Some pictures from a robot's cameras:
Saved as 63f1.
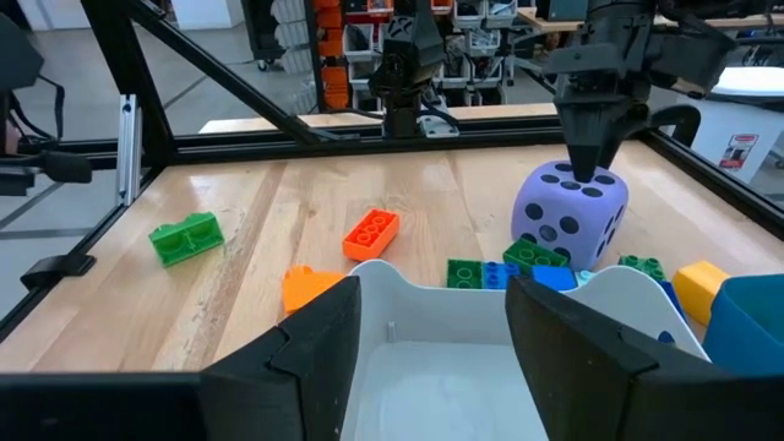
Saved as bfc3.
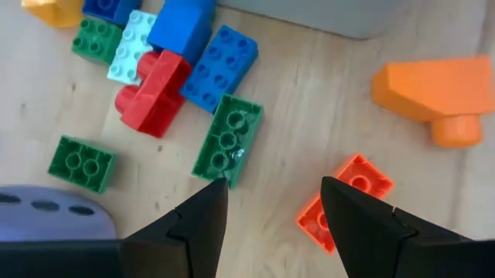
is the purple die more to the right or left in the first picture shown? Right
